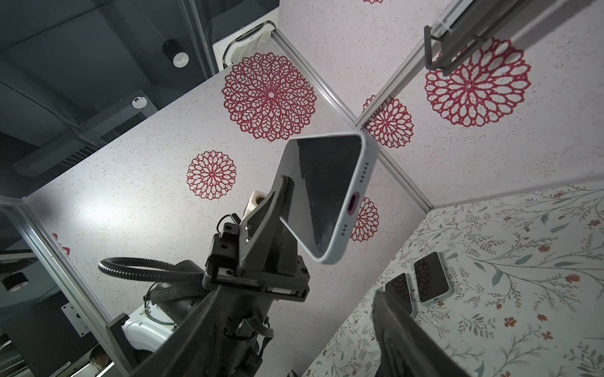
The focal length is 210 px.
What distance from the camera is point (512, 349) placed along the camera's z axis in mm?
300

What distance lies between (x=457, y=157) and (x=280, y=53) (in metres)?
0.79

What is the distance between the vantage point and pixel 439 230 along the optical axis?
653 mm

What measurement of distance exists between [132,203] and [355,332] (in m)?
0.79

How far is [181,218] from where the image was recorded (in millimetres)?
711

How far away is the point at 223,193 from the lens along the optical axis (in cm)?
75.2

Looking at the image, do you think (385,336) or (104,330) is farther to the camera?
(104,330)

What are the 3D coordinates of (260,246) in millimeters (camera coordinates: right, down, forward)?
(-35, 53, 186)

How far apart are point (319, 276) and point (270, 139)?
51.3cm

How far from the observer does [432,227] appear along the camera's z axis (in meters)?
0.69

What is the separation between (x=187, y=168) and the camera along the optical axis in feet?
2.46

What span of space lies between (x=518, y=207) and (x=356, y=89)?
56.5cm

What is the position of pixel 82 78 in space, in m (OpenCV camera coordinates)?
(-2.369, -1.065, 2.288)

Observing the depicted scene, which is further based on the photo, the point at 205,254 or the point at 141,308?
the point at 205,254

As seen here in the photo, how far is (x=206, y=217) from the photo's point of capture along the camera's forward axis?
0.72 m

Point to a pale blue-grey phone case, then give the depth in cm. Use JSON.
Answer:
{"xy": [356, 183], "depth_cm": 10.9}

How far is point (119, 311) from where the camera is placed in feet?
2.05

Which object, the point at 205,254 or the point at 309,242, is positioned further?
the point at 205,254
